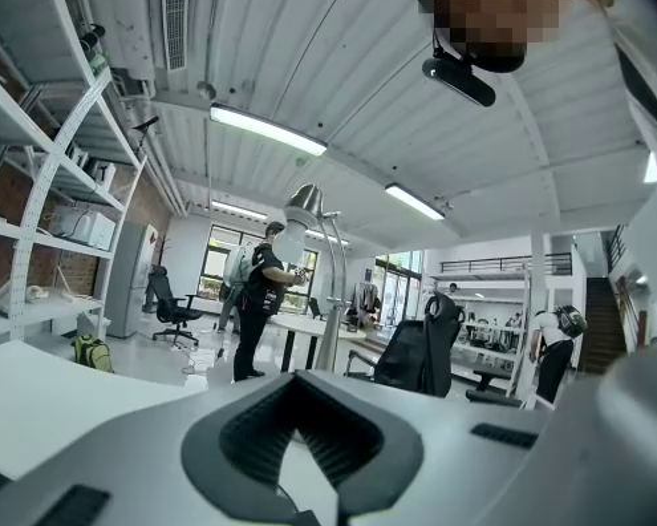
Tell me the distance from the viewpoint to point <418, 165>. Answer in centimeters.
247 centimeters.
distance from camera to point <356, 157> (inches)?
100 inches.
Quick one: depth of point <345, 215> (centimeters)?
441 centimeters.
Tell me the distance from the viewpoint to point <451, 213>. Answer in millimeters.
3410 millimeters.
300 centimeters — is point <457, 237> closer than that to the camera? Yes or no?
No.
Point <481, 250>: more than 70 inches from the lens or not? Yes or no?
Yes.
